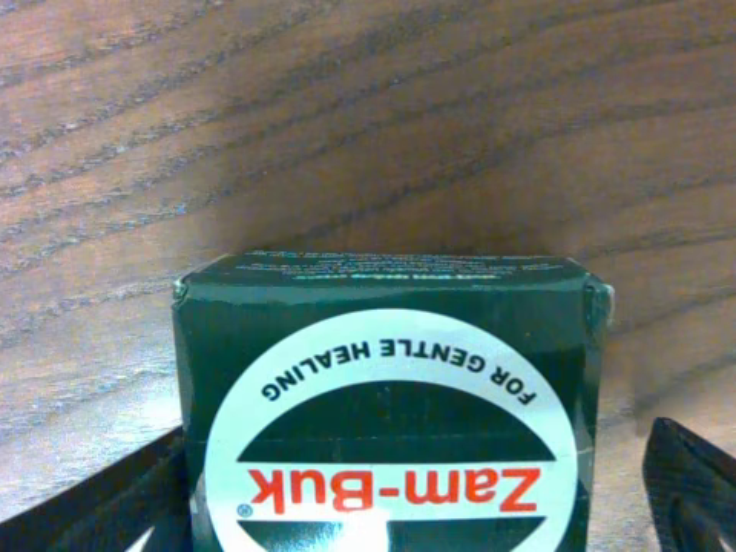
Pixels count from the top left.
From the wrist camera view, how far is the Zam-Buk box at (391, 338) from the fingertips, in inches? approx. 1.5 in
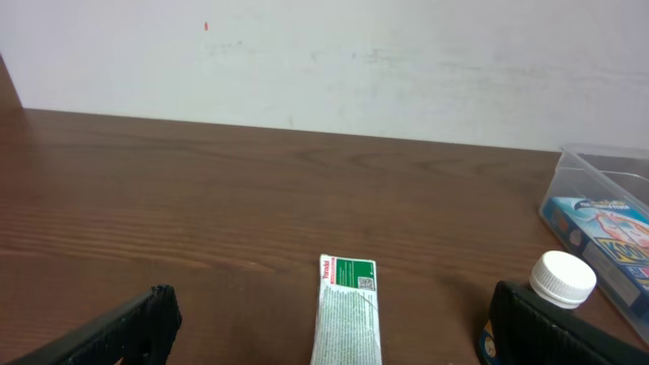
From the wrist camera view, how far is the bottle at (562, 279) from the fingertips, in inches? approx. 6.8 in
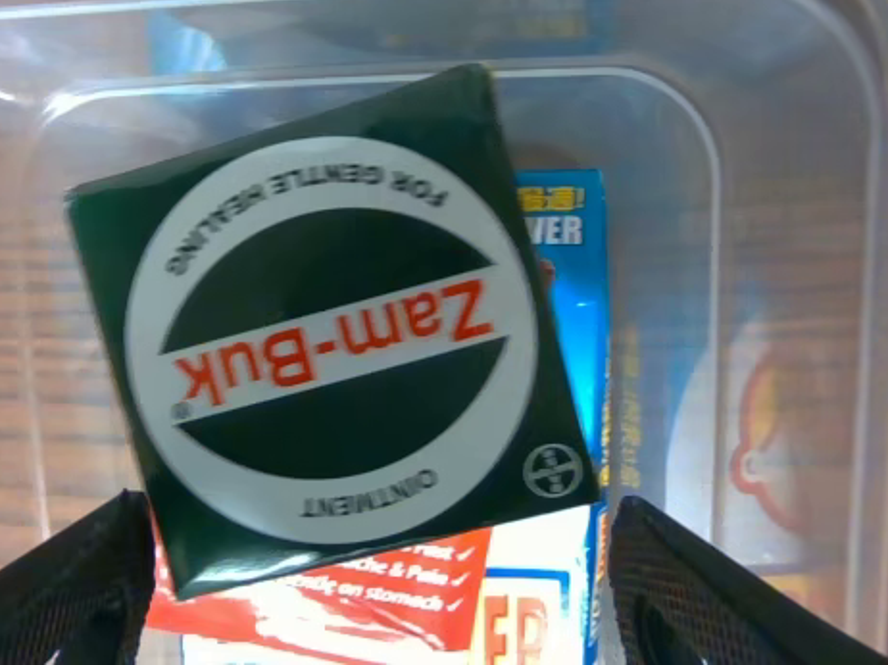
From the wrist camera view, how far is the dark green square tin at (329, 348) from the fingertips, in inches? approx. 1.3 in
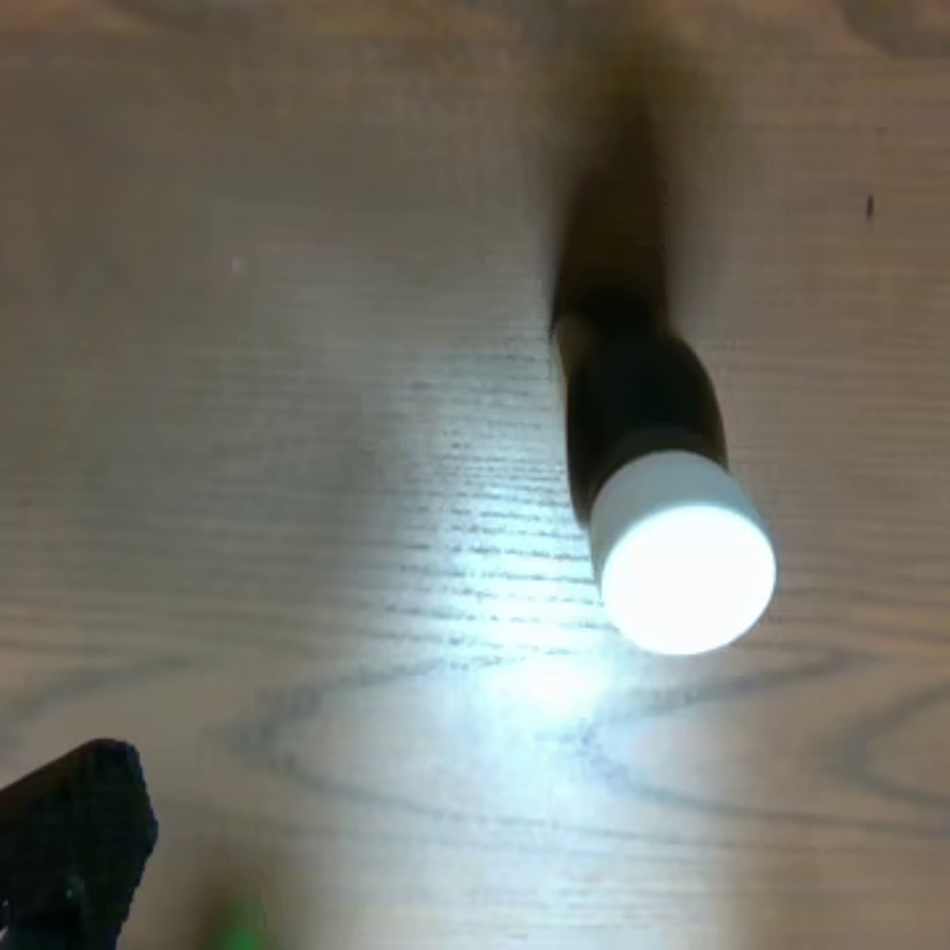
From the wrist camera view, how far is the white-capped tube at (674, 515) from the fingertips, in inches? approx. 2.1 in
